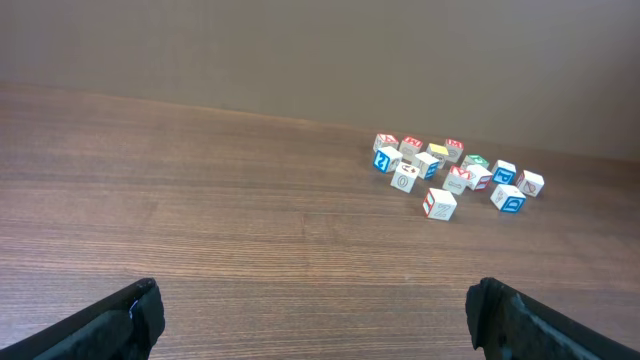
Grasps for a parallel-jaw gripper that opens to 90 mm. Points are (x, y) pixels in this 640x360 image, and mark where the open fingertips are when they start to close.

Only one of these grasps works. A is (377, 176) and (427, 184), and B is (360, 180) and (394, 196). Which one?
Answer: A

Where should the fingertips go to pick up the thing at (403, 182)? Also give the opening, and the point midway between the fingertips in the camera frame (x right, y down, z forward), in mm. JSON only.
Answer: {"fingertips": [[387, 174], [419, 188]], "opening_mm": 52, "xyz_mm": [123, 1, 485]}

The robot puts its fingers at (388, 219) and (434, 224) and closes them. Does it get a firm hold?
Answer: No

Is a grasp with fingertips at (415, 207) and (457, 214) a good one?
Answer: Yes

